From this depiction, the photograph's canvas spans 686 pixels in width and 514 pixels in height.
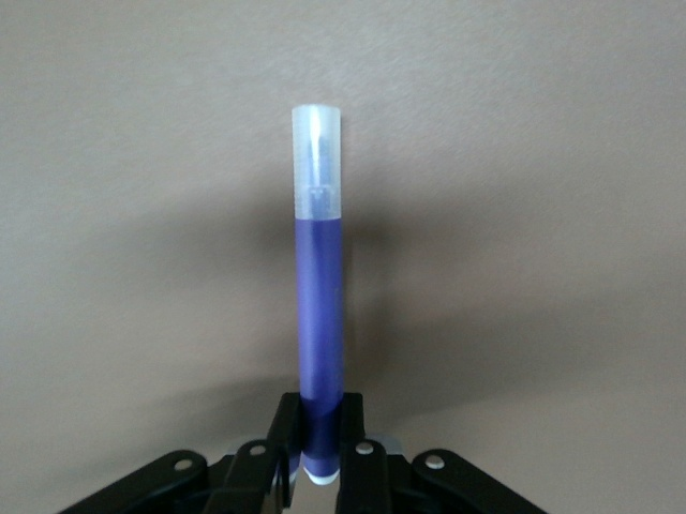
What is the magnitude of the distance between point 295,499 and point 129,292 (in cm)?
10.8

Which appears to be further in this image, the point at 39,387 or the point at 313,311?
the point at 39,387

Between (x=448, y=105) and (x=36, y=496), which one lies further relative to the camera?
(x=36, y=496)

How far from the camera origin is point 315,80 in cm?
13.7

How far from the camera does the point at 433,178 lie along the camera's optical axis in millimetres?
144

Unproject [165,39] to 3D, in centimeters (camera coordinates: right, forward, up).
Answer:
(-5.8, 13.3, 7.2)

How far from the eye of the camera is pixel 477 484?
0.100 meters

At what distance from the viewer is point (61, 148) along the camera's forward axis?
0.461 feet

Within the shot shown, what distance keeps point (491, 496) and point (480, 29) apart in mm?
136

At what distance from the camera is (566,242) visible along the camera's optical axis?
5.90 inches

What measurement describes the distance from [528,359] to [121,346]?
15.7 cm

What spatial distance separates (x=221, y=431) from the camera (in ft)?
0.545

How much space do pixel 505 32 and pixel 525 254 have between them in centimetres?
7.5

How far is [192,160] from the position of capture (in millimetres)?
142

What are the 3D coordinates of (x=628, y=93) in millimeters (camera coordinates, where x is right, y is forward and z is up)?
(95, 138, 57)

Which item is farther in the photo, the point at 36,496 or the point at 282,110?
the point at 36,496

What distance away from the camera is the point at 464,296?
15.4 cm

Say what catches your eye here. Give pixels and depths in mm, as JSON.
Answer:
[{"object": "purple pen", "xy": [318, 312], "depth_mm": 133}]
